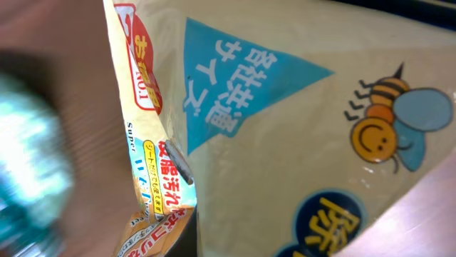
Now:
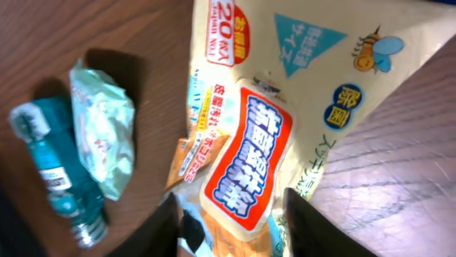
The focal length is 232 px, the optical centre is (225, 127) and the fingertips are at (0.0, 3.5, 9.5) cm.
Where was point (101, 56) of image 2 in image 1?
[5, 56]
